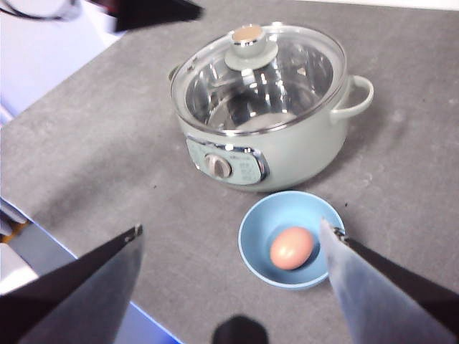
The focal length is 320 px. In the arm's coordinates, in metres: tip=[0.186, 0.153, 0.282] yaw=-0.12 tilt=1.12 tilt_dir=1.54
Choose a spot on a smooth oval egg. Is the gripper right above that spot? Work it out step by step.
Smooth oval egg: at (292, 246)
Spot straight below the gripper: below the image
Offset right in the image ≈ 0.026 m
Offset up in the image ≈ 0.117 m
Image right, in the arm's axes = (cos(yaw), sin(yaw)) = (cos(-0.12), sin(-0.12)) = (0.993, -0.120)
Image up, in the arm's axes = (-sin(yaw), cos(yaw)) = (0.120, 0.993)
Move = offset right × image right + offset up × image up = 0.026 × (0.993, -0.120) + 0.117 × (0.120, 0.993) = (0.040, 0.113) m
Target = tip + move = (0.186, 0.153) + (0.040, 0.113) = (0.226, 0.266) m
Length of the move = √(0.040² + 0.113²) = 0.120 m
Lined up (within 0.02 m)? 0.120 ≥ 0.02, so no
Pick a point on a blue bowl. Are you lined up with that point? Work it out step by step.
Blue bowl: at (281, 211)
Spot straight below the gripper: below the image
Offset right in the image ≈ 0.019 m
Offset up in the image ≈ 0.169 m
Image right, in the arm's axes = (cos(yaw), sin(yaw)) = (cos(-0.12), sin(-0.12)) = (0.993, -0.120)
Image up, in the arm's axes = (-sin(yaw), cos(yaw)) = (0.120, 0.993)
Move = offset right × image right + offset up × image up = 0.019 × (0.993, -0.120) + 0.169 × (0.120, 0.993) = (0.039, 0.166) m
Target = tip + move = (0.186, 0.153) + (0.039, 0.166) = (0.225, 0.319) m
Length of the move = √(0.039² + 0.166²) = 0.171 m
Lined up (within 0.02 m)? 0.171 ≥ 0.02, so no
